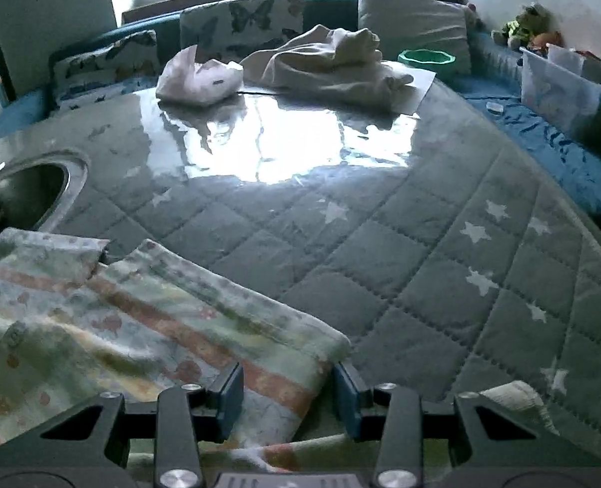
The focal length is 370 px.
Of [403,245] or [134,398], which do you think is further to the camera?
[403,245]

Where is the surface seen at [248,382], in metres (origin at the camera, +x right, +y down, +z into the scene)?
(-0.024, 0.063, 0.162)

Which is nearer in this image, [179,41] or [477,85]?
[477,85]

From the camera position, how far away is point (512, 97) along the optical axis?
135.4 cm

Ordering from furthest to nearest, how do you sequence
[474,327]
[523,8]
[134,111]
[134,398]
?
[523,8]
[134,111]
[474,327]
[134,398]

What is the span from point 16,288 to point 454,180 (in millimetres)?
365

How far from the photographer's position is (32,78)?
5.392 ft

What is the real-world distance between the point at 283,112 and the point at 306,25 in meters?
1.575

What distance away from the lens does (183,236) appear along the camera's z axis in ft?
0.849

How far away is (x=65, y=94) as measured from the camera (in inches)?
60.74

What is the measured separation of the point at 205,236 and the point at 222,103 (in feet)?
0.925

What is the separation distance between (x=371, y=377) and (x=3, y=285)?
278mm

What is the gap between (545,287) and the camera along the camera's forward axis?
20.5 centimetres

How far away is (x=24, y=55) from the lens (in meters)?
1.546

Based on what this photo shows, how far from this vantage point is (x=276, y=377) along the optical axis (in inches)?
6.39

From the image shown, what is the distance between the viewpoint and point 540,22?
1.275 meters

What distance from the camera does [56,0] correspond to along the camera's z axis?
1.414 m

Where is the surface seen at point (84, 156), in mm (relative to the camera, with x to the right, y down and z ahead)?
(-264, -114, 396)

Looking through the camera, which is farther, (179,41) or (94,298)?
(179,41)

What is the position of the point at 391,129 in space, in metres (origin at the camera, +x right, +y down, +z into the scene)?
(0.096, -0.122, 0.375)

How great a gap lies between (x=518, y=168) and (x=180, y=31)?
5.878ft

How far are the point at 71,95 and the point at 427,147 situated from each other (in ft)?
6.176

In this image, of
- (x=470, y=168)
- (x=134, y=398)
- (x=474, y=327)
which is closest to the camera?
(x=134, y=398)
